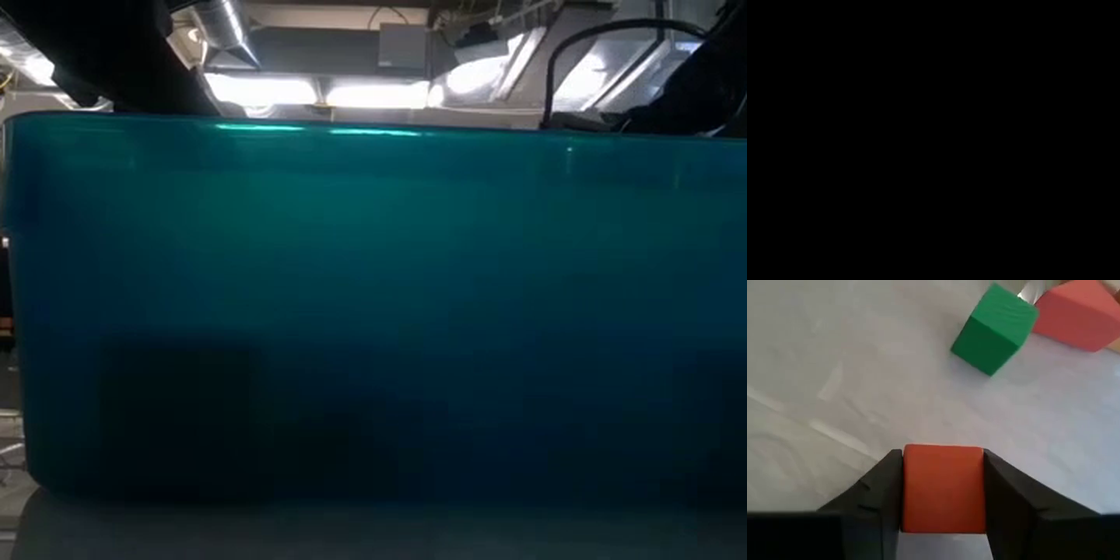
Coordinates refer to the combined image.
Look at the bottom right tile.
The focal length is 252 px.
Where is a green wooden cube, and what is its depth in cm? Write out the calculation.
Position in the image: (993, 328)
Edges: (969, 316), (1020, 346)
Span in the image = √((1020 - 969)² + (346 - 316)²) = 59 px
True span ≈ 3.0 cm
Depth = focal length × true span / span in the image = 252 × 3.0 / 59 = 12.8 cm
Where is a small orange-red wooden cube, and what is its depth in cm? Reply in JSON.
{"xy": [943, 488], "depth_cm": 8.8}
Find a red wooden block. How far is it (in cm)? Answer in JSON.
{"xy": [1078, 315], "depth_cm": 14.9}
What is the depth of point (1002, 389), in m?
0.155
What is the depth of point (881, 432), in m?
0.130
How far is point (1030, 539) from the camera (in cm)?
6.4
